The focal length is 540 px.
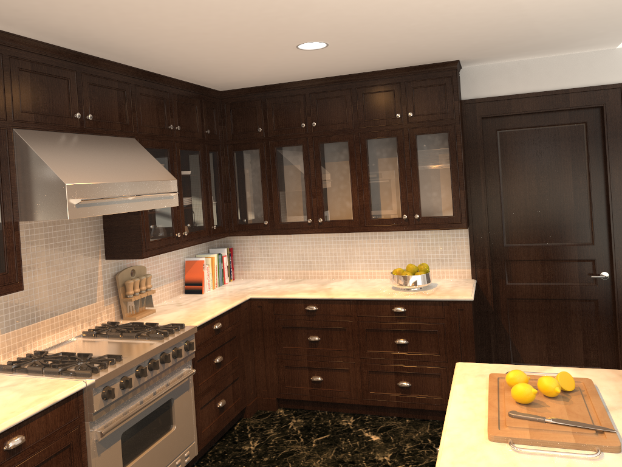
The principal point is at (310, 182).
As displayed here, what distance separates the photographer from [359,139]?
423 cm

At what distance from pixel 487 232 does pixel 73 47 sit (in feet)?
10.5

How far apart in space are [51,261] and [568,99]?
372cm

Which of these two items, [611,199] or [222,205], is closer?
[611,199]

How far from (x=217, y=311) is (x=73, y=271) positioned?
3.23 ft

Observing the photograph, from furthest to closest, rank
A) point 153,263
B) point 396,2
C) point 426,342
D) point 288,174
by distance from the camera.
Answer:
point 288,174 > point 153,263 > point 426,342 > point 396,2

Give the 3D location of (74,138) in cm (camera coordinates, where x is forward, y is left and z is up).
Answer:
(294, 130, 24)

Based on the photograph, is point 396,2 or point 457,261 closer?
point 396,2

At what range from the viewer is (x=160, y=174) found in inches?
130

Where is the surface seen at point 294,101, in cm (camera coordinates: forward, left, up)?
(440, 13, 66)

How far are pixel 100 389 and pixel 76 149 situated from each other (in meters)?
1.22

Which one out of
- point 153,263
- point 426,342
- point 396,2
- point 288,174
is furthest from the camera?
point 288,174

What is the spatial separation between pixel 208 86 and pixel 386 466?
302 centimetres

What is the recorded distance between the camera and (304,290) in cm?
423

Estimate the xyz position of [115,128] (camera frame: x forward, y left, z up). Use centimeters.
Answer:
(332, 121, 33)

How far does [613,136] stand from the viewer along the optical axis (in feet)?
12.9

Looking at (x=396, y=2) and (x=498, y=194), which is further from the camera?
(x=498, y=194)

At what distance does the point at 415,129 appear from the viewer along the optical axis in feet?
13.4

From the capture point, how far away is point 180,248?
3912 millimetres

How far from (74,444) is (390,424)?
2212 mm

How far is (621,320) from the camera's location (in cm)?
394

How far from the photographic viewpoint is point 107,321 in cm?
352

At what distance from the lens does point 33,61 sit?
2748 millimetres
